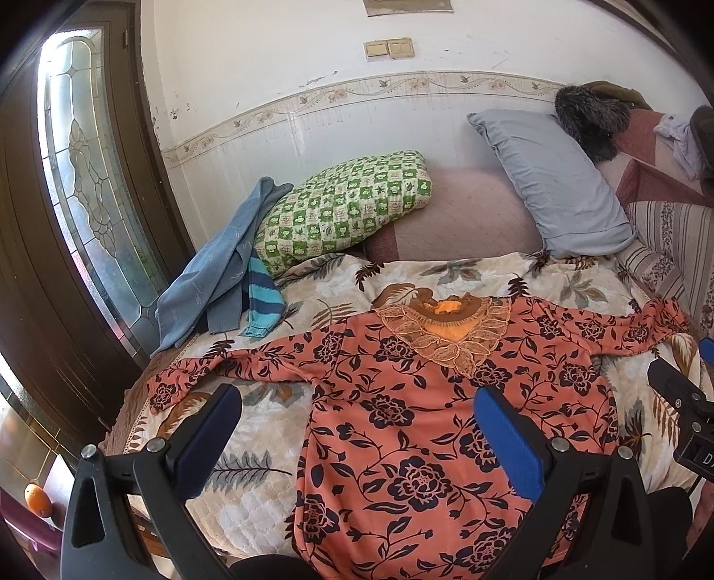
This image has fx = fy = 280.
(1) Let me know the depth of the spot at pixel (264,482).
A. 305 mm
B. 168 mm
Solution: A
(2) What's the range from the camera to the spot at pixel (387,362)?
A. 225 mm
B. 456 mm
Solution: B
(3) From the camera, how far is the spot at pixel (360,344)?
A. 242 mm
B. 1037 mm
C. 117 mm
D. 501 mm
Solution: D
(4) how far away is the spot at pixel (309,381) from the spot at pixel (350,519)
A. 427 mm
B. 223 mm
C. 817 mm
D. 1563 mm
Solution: B
